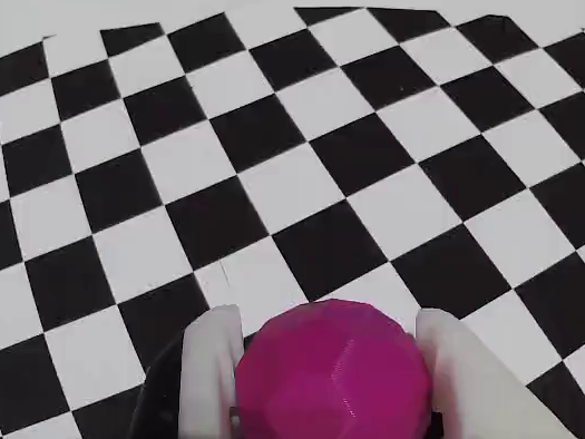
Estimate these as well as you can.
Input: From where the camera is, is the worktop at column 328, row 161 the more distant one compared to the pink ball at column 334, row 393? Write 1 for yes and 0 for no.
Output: 1
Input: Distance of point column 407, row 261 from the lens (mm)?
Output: I'd say 135mm.
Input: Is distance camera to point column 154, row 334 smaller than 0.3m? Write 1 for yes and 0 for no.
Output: 1
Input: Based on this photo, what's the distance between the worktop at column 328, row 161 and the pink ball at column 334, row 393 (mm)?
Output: About 74mm apart.
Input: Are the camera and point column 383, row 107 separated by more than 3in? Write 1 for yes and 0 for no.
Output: 1
